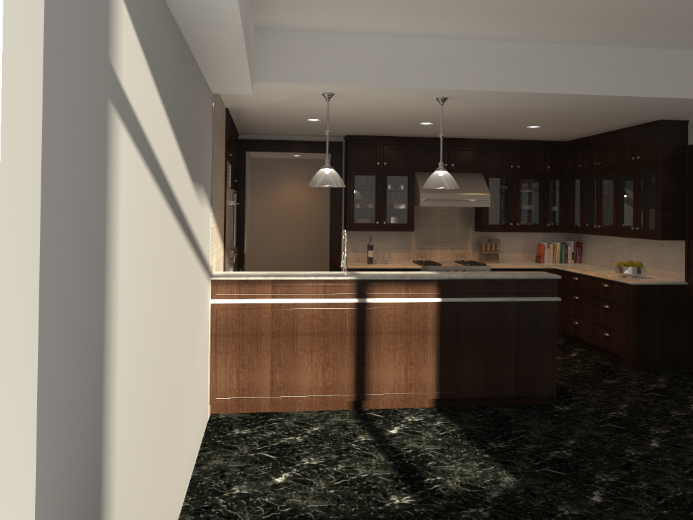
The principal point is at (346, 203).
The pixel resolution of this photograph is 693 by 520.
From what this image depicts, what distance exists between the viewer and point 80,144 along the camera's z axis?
143 centimetres

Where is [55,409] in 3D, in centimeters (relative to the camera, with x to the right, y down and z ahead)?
(-63, 45, 130)

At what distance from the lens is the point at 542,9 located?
408cm

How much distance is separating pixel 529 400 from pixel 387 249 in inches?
136

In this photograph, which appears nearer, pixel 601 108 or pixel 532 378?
pixel 532 378

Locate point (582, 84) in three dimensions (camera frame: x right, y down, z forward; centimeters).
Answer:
(195, -98, 493)

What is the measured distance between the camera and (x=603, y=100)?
519 cm

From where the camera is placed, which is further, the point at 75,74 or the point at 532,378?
the point at 532,378

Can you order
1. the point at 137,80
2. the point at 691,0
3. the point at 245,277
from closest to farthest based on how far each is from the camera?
the point at 137,80 → the point at 691,0 → the point at 245,277

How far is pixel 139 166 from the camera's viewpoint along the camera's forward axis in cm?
208

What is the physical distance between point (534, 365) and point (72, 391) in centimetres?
427

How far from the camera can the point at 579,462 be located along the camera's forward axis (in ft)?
12.7

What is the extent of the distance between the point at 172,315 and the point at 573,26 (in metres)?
3.51

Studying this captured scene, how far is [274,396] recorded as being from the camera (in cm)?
468

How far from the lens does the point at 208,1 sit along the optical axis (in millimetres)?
2534

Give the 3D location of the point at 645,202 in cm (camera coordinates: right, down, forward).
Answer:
(324, -2, 646)

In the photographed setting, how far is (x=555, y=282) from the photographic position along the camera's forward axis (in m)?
4.97

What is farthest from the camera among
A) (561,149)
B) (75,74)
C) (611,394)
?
(561,149)

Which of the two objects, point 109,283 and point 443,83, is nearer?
point 109,283

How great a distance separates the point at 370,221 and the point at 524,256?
91.4 inches

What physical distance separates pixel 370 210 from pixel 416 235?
2.72 feet

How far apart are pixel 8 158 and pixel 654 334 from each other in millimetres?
6634

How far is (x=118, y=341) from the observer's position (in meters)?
1.83
